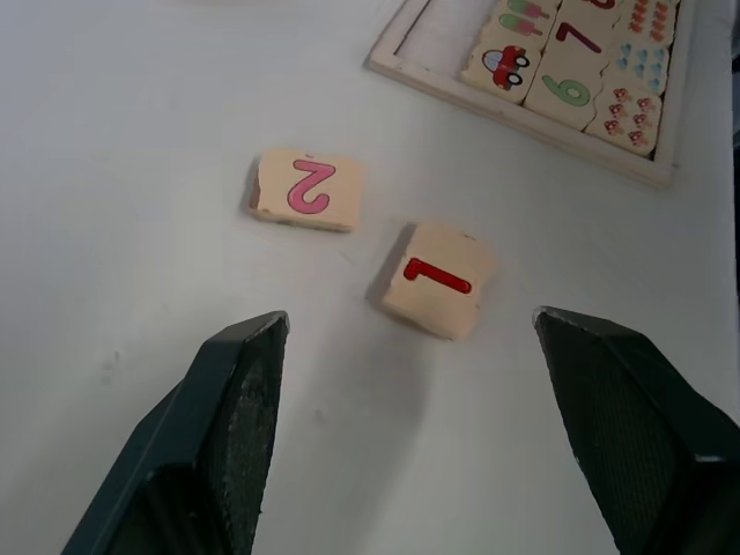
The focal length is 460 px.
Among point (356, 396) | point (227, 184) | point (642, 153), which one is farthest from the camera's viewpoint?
point (642, 153)

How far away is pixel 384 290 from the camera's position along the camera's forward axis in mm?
142

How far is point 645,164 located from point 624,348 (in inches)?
5.44

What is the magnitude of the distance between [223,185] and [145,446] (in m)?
0.11

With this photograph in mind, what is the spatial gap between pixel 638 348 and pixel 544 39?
176 millimetres

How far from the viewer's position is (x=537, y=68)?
19.2 cm

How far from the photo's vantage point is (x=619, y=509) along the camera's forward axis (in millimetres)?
72

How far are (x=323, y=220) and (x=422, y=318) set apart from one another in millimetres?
45

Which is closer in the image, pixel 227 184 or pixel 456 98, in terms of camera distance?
pixel 227 184

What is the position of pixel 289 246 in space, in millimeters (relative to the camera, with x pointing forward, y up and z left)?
(144, 10, 25)

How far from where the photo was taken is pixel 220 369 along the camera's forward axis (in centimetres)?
7.0

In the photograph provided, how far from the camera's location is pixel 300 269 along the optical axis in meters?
0.14

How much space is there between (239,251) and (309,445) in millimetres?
61

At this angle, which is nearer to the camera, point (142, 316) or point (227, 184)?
point (142, 316)

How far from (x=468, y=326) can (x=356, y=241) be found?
0.146 feet

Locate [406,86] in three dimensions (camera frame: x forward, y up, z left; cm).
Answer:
(18.3, 7.7, -1.4)

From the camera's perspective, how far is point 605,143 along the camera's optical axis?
0.18 m

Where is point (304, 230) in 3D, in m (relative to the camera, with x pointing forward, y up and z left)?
(0.147, 0.015, 0.021)

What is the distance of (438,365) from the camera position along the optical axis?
0.13m

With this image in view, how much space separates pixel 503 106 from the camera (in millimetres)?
182

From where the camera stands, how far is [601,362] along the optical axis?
77mm

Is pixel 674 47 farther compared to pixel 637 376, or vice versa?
pixel 674 47

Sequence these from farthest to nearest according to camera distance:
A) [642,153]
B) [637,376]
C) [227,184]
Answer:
[642,153] → [227,184] → [637,376]
